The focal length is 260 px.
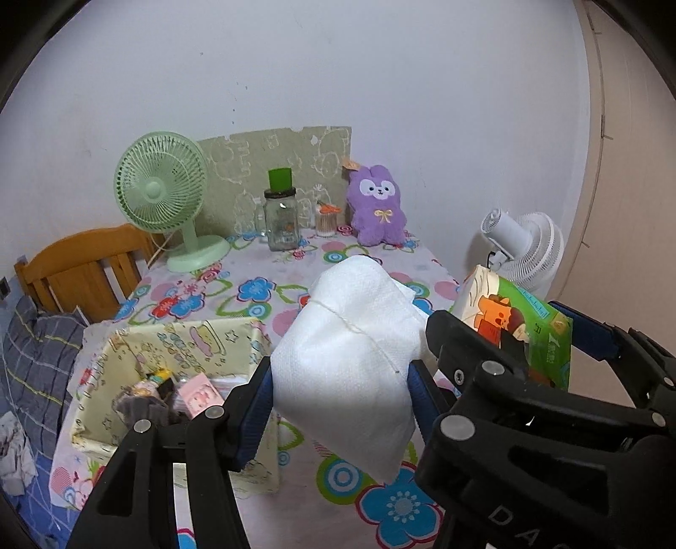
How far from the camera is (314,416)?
0.099 metres

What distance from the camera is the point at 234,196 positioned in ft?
2.038

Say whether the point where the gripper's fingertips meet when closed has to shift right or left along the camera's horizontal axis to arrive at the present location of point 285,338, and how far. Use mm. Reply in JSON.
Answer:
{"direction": "left", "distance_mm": 23}

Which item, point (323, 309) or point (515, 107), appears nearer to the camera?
point (323, 309)

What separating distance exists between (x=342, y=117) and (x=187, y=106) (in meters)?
0.410

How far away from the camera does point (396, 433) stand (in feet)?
0.332

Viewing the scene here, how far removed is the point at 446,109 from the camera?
55.9 cm

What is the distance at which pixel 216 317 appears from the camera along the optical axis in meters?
0.398

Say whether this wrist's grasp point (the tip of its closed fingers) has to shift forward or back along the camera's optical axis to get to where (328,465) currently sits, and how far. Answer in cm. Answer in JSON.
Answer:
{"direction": "forward", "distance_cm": 8.7}

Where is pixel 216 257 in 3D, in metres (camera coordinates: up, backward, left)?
(0.089, -0.559, 0.290)

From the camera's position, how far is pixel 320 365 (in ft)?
0.330

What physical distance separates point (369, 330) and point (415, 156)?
695 mm

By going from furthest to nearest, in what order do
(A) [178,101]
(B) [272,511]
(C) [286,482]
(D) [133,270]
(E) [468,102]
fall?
(D) [133,270] > (E) [468,102] > (A) [178,101] > (C) [286,482] > (B) [272,511]

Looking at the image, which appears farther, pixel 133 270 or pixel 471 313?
pixel 133 270

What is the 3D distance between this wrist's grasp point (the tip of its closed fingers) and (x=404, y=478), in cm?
17.2

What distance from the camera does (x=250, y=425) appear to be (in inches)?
2.88

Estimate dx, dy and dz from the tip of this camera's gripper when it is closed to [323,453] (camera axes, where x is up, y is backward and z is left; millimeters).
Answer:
(-125, -99, 17)

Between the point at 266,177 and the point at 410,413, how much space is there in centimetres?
66.3

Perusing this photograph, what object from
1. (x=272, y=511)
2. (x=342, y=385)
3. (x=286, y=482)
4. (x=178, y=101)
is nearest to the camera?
(x=342, y=385)

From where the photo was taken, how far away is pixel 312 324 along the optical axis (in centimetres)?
10.7

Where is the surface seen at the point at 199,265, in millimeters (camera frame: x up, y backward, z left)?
(68, -530, 323)

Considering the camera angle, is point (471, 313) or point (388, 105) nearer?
point (471, 313)

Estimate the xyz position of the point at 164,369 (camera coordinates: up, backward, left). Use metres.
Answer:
(-0.091, -0.258, 0.218)

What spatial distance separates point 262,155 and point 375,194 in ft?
1.007

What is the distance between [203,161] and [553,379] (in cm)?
55.1

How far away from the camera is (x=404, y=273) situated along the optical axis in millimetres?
509

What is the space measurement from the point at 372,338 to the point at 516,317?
73 mm
